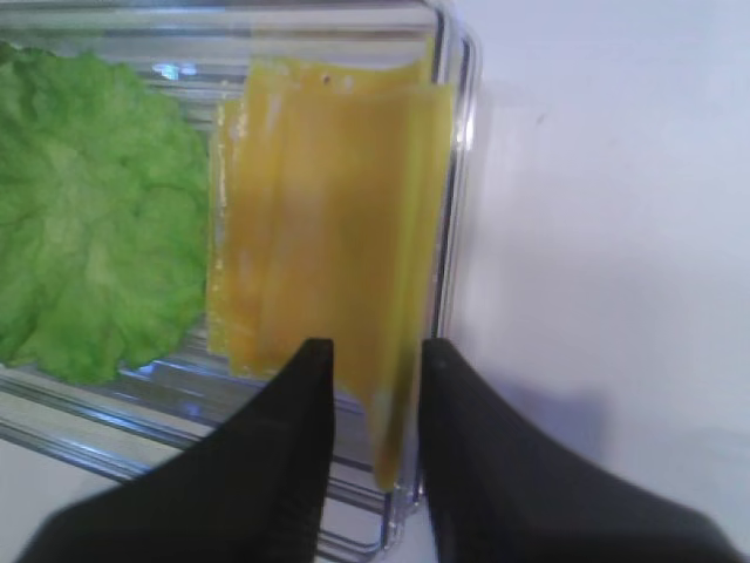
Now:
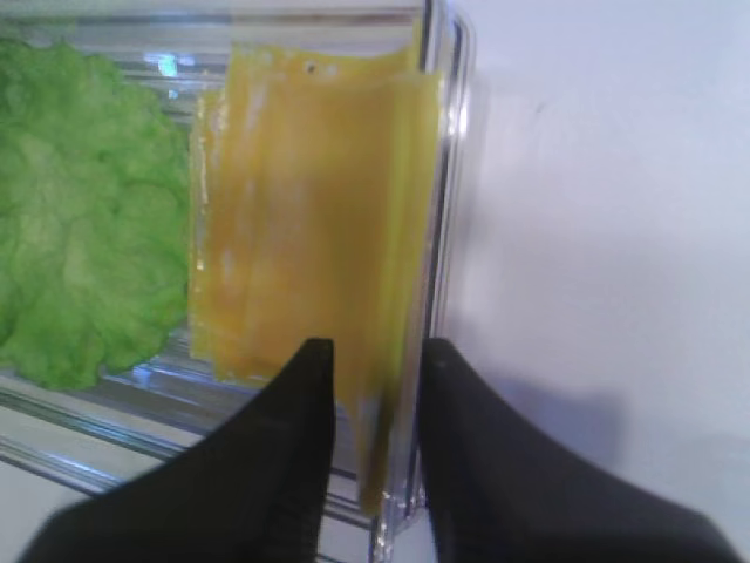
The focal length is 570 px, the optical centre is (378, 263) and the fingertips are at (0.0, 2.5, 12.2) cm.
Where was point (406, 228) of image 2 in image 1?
[419, 228]
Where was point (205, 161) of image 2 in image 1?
[224, 166]
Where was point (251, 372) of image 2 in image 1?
[267, 366]
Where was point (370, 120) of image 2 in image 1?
[385, 128]
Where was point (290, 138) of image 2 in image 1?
[306, 145]
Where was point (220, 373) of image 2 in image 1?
[236, 368]
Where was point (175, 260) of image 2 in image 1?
[193, 260]
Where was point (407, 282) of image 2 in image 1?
[419, 279]
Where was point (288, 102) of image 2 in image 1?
[305, 111]
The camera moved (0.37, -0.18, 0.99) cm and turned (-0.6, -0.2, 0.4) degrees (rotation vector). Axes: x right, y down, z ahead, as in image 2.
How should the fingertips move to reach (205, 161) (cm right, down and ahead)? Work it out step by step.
Same point in image 1: (224, 166)
Lens distortion: small
With the camera's turn undone = (224, 166) rotated by (0.6, 0.2, -0.4) degrees = (225, 161)
Parallax in x = 225 - 205 = 20 px
Pixels from centre = 225 - 378 = -153 px
Depth = (focal length * move right - pixels from centre * move ahead) / parallax = (570 * 0.37 - (-153) * 0.99) / 20 = (210.9 - (-151.47)) / 20 = 362.37 / 20 = 18.1 cm
Right of the camera = (x - centre x) * depth / focal length = (205 - 378) * 18.1 / 570 = -5.5 cm
Down from the camera = (y - centre y) * depth / focal length = (161 - 263) * 18.1 / 570 = -3.2 cm
Offset = (right, down, depth) - fingertips = (-5.5, -3.2, 18.1) - (0.0, 2.5, 12.2) = (-5.5, -5.7, 5.9) cm
Is that point where the fingertips would close? no
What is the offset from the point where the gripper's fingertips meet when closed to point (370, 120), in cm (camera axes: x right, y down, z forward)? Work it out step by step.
Same point in image 1: (385, 128)
Lens distortion: small
With the camera's turn undone = (385, 128) rotated by (0.6, 0.2, -0.4) degrees = (386, 122)
Parallax in x = 386 - 370 = 16 px
Pixels from centre = 386 - 378 = 8 px
Depth = (focal length * move right - pixels from centre * move ahead) / parallax = (570 * 0.37 - 8 * 0.99) / 16 = (210.9 - 7.92) / 16 = 202.98 / 16 = 12.7 cm
Right of the camera = (x - centre x) * depth / focal length = (370 - 378) * 12.7 / 570 = -0.2 cm
Down from the camera = (y - centre y) * depth / focal length = (120 - 263) * 12.7 / 570 = -3.2 cm
Offset = (right, down, depth) - fingertips = (-0.2, -3.2, 12.7) - (0.0, 2.5, 12.2) = (-0.2, -5.7, 0.5) cm
Is that point where the fingertips would close? no
